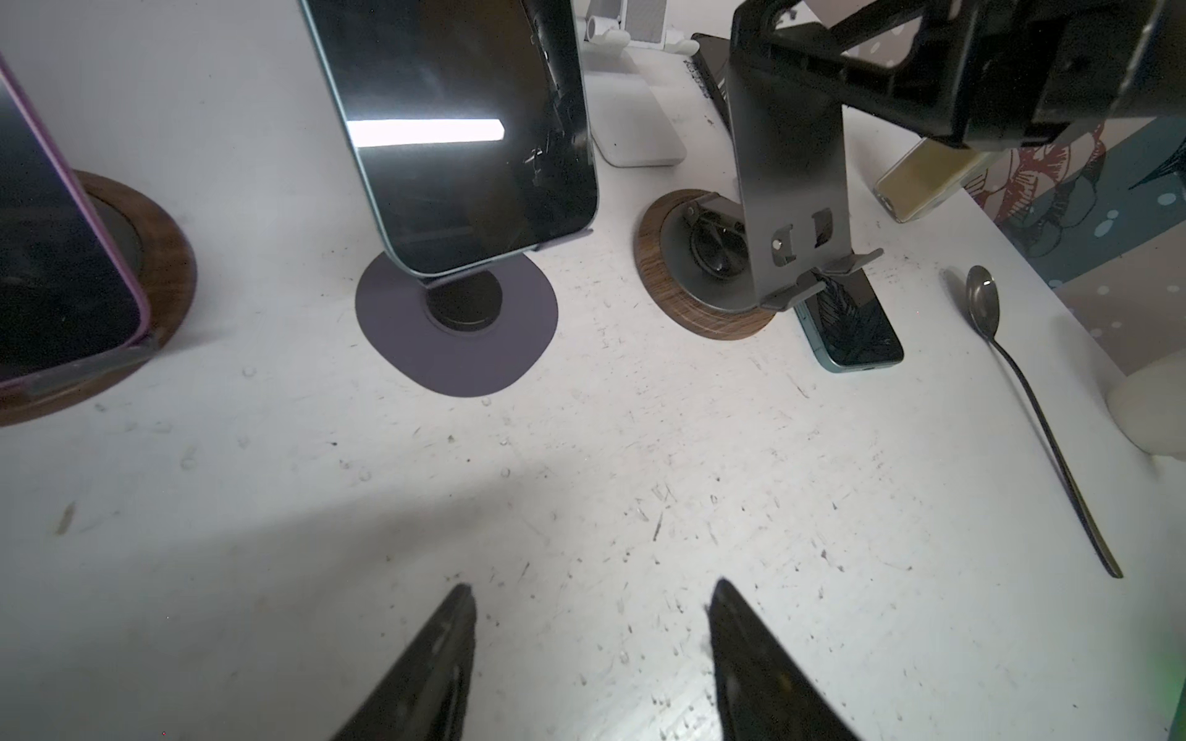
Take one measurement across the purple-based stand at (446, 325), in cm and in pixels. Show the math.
True span ~ 8.4 cm
Endpoints: (359, 325), (556, 326)
Span in the image = sqrt((556 - 359)**2 + (326 - 325)**2) = 197 px
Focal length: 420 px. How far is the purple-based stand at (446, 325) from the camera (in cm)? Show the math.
Distance = focal length * true span / span in the image = 420 * 8.4 / 197 = 17.9 cm
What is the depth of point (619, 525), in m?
0.171
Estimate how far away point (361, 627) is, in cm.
13.1
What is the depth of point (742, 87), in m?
0.154
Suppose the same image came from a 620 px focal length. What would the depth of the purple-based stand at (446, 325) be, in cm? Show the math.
Distance = focal length * true span / span in the image = 620 * 8.4 / 197 = 26.4 cm
